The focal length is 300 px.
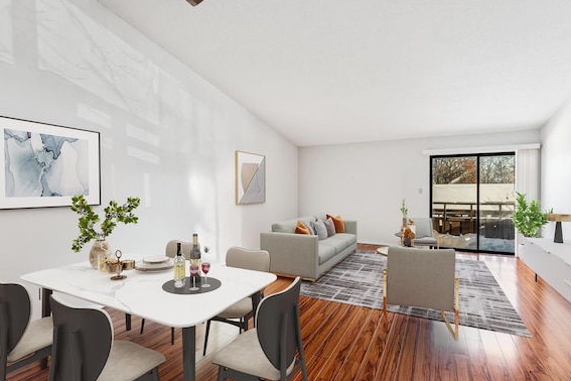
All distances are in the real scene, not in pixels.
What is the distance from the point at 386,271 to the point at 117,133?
10.9ft

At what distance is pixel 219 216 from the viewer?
16.5ft

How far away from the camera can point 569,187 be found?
13.0 ft

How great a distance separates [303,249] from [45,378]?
2832mm

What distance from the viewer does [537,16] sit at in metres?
2.64

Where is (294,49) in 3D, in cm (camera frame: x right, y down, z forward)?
(12, -171, 368)

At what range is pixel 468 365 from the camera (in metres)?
2.18

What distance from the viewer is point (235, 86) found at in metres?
4.84

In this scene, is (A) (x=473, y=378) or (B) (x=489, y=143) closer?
(A) (x=473, y=378)

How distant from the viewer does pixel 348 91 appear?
178 inches

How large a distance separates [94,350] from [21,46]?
9.44 ft

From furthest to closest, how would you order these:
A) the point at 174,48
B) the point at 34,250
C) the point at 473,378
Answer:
1. the point at 174,48
2. the point at 34,250
3. the point at 473,378

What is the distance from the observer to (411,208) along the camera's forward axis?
634cm

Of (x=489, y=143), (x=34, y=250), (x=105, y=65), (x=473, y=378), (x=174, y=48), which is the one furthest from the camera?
(x=489, y=143)

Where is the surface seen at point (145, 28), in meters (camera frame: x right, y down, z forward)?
(-1.68, -1.95, 3.74)

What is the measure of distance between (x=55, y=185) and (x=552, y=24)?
16.3ft

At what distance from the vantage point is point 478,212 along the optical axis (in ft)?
19.0

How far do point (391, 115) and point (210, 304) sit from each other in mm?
4712

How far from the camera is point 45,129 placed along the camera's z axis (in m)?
2.94

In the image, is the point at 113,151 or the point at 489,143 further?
the point at 489,143

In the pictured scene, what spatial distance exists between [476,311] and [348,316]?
1378 millimetres

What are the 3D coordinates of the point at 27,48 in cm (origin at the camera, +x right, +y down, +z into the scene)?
(-230, -127, 283)

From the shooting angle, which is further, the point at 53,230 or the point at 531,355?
the point at 53,230
